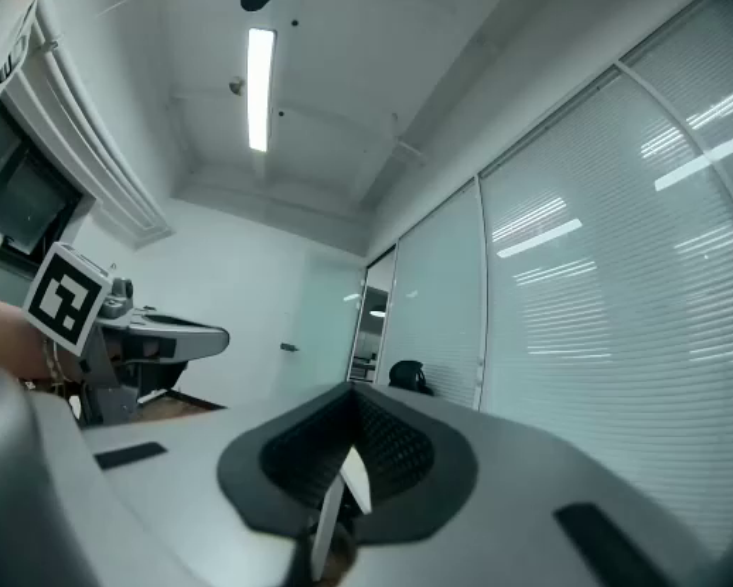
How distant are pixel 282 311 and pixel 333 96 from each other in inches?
101.34

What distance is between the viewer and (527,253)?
0.867 meters

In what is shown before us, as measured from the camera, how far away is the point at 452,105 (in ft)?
5.511

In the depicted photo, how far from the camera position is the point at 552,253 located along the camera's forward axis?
74.2cm

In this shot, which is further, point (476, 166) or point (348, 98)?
point (348, 98)

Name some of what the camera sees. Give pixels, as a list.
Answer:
- ceiling light strip [256, 85]

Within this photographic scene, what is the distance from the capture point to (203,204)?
8.013 feet

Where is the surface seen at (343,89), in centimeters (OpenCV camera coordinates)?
(-23.5, -208.5, 164.7)

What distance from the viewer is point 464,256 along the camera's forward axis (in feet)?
4.188

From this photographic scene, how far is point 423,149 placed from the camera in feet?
7.160

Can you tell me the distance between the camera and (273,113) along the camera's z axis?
191.5 centimetres

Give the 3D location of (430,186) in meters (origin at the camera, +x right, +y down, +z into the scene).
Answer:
(0.626, -1.034, 1.870)

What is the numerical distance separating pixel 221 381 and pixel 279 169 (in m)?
2.997

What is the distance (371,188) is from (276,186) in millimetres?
1473

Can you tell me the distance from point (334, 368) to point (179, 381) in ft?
6.318

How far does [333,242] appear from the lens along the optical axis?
3078 millimetres

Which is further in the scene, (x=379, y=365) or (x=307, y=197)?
(x=307, y=197)

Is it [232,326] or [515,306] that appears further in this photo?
[232,326]
